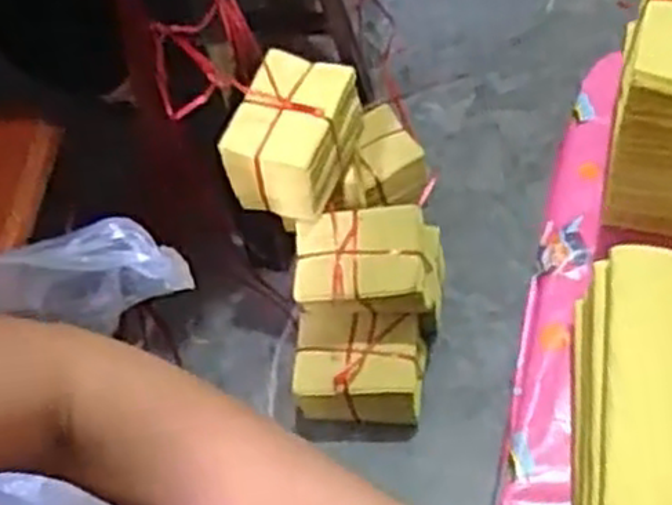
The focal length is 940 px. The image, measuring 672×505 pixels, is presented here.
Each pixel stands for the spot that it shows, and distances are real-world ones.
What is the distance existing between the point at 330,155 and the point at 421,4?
2.181 feet

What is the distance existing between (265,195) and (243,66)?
15.9 cm

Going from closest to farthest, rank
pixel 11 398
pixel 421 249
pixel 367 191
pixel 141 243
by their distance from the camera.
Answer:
pixel 11 398, pixel 141 243, pixel 421 249, pixel 367 191

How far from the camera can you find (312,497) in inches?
14.31

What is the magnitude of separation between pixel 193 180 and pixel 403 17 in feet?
1.846

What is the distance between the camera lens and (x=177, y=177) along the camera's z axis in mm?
1413

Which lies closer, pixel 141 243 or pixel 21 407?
pixel 21 407

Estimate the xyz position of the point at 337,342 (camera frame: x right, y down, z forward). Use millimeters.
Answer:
(3, 122, 1262)

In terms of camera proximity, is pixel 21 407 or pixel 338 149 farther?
pixel 338 149

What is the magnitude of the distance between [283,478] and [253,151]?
0.823 metres

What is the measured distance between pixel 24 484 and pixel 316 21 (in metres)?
0.954

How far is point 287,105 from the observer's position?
1173mm

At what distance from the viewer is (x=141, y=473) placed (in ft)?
1.223

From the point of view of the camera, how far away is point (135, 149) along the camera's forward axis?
4.554 ft

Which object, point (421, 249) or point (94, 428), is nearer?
point (94, 428)

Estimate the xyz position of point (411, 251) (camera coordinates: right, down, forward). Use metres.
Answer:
(0.097, 0.000, 1.188)

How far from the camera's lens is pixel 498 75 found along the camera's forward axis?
163.3 centimetres

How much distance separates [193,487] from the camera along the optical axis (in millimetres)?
369

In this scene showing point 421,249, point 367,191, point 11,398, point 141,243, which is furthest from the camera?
point 367,191

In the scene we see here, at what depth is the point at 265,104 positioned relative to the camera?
46.20 inches

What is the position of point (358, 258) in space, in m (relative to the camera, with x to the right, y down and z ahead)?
(0.029, 0.009, 1.196)

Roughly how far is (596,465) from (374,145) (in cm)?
103.3

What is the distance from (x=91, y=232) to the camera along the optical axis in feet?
3.005
